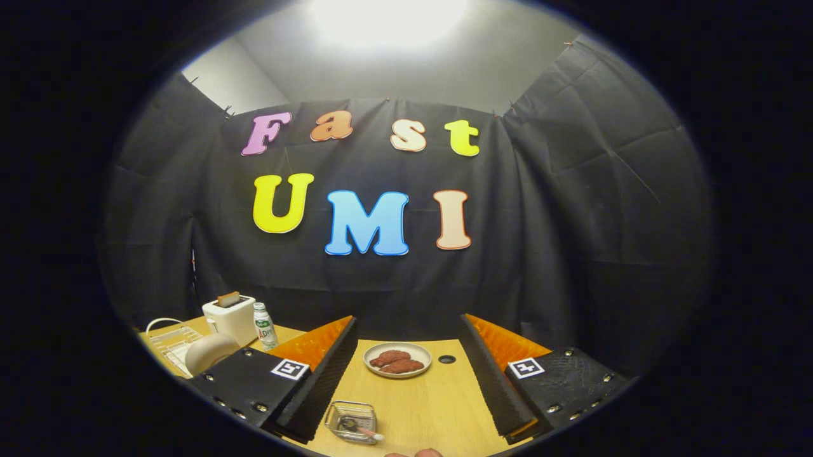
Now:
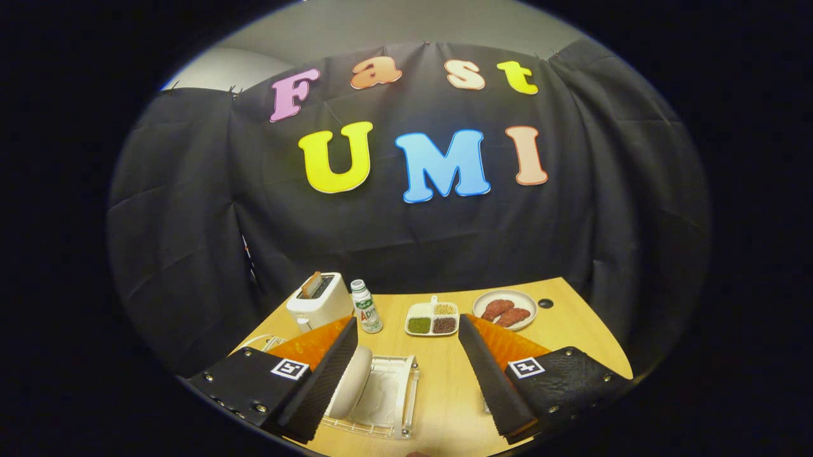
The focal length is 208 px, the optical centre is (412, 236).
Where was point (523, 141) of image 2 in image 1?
[450, 205]
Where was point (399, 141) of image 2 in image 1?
[331, 196]
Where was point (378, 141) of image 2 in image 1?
[314, 193]
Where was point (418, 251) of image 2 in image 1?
[330, 299]
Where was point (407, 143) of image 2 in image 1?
[337, 199]
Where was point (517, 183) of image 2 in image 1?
[437, 246]
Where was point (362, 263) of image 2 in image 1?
[285, 301]
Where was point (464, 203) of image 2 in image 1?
[381, 261]
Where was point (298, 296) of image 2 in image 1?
[214, 303]
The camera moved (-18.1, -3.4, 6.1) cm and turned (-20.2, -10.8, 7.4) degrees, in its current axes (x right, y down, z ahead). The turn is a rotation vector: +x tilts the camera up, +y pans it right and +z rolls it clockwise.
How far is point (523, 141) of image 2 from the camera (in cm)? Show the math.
Match in image 1: (450, 205)
Lens distortion: too large to triangulate
Depth by eye ≈ 69.3 cm
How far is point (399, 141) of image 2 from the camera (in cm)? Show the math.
Match in image 1: (331, 196)
Lens distortion: too large to triangulate
Depth by eye ≈ 70.4 cm
